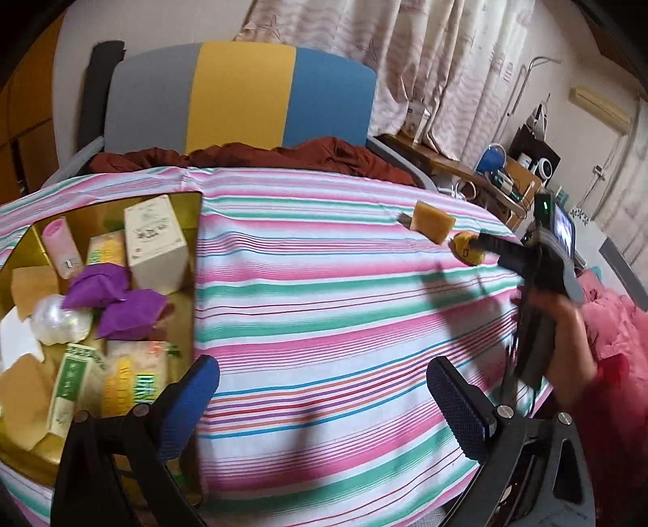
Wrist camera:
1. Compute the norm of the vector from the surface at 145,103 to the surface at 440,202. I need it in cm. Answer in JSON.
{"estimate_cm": 105.8}
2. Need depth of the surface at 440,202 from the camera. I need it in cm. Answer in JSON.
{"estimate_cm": 56.6}
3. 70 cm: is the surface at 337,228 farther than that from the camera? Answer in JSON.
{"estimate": false}
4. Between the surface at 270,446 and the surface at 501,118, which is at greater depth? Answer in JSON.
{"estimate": "surface at 501,118"}
